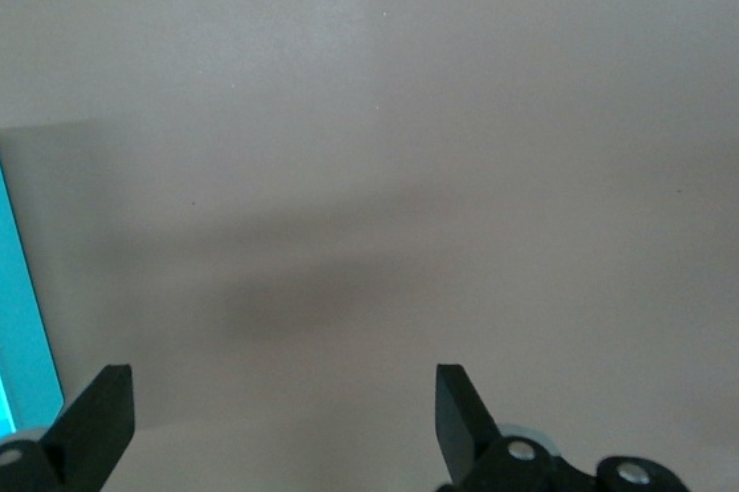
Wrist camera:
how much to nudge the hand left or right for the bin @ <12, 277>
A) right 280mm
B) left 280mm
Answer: B
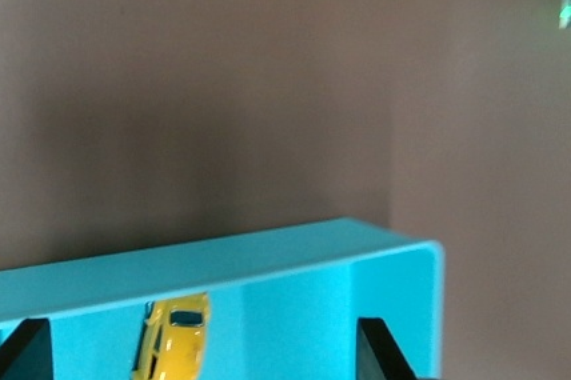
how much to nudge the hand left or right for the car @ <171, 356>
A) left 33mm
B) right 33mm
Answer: A
